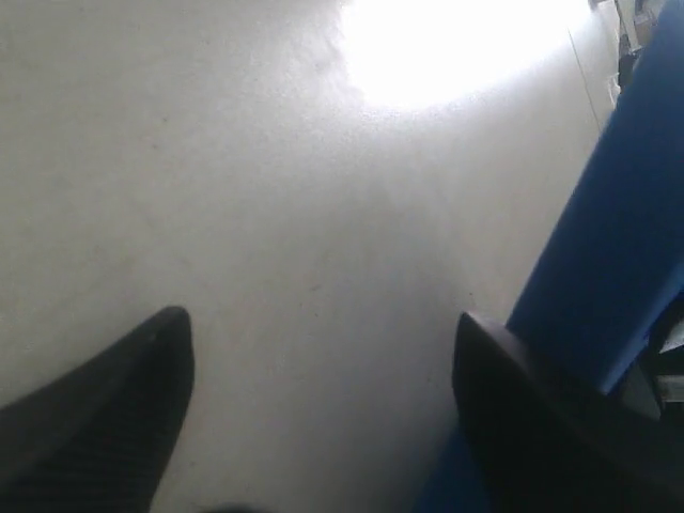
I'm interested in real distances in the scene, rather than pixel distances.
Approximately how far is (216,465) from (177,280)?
1.90 inches

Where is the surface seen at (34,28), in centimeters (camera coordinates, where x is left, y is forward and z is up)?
(7.1, 12.3, 4.7)

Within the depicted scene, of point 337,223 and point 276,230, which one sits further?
point 337,223

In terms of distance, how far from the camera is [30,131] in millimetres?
117

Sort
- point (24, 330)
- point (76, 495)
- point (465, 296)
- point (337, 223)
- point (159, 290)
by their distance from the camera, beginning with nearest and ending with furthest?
point (76, 495) → point (24, 330) → point (159, 290) → point (337, 223) → point (465, 296)

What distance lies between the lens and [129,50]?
0.143 metres

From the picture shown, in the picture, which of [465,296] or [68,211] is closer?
[68,211]

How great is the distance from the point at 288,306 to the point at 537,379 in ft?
0.307

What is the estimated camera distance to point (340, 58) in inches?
8.99

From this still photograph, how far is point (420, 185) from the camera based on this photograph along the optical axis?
26.1cm

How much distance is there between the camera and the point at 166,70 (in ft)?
0.495

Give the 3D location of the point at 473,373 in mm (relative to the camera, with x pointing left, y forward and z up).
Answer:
(-29, 114, -30)

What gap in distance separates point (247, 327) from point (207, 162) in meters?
0.050

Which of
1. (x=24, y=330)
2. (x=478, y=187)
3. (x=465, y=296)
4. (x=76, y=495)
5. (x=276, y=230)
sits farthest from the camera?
(x=478, y=187)

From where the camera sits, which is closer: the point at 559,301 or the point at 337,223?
the point at 559,301

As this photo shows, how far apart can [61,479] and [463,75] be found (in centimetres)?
33.5

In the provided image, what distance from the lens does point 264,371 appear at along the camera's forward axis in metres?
0.154

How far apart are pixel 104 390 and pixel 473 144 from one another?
0.967ft

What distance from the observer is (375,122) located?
0.787ft

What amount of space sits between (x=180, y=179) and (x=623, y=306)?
11.3 centimetres

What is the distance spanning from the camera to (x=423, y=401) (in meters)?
0.218

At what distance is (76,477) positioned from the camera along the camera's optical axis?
6.7cm

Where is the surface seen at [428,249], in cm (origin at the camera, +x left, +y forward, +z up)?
(-4.2, 25.2, -0.8)
